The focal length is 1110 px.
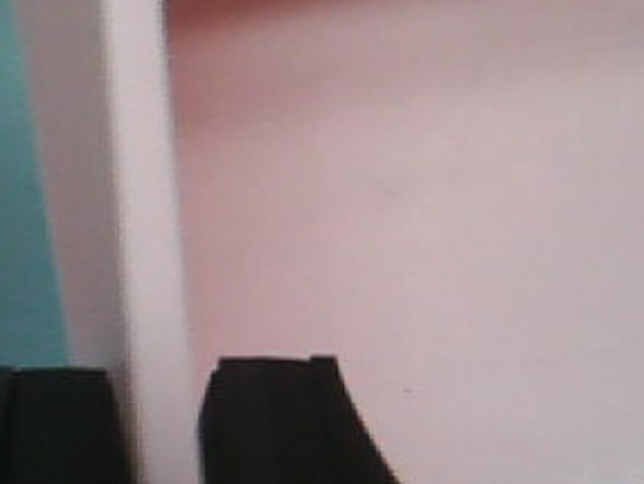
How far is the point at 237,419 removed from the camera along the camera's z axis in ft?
0.312

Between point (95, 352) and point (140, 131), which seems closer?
point (140, 131)

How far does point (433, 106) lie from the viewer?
19.8cm

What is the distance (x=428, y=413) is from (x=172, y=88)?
0.233 ft

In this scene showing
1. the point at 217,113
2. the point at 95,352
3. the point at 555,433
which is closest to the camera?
the point at 95,352

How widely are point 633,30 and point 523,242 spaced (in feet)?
0.151

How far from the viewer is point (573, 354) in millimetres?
207

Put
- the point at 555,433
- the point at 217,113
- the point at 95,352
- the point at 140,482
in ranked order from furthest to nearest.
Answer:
the point at 555,433 → the point at 217,113 → the point at 95,352 → the point at 140,482

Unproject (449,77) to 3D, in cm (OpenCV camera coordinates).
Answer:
(2.2, -2.9, 20.0)

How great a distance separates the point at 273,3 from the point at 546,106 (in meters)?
0.053

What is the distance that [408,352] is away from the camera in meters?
0.197

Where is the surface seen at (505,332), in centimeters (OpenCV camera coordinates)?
(3.2, 1.5, 20.2)

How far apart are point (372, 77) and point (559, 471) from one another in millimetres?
77

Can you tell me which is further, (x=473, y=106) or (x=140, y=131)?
(x=473, y=106)

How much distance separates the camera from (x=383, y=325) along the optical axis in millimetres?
195

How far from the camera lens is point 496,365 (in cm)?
20.2

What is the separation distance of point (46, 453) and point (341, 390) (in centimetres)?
2.6

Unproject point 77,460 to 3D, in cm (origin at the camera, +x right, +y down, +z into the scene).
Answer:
(-2.0, 1.8, 9.4)

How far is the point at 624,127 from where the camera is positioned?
0.212 m

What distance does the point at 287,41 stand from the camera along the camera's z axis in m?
0.190

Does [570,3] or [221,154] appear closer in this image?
[221,154]

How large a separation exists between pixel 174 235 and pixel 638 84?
0.129 m

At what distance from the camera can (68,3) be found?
0.140 metres
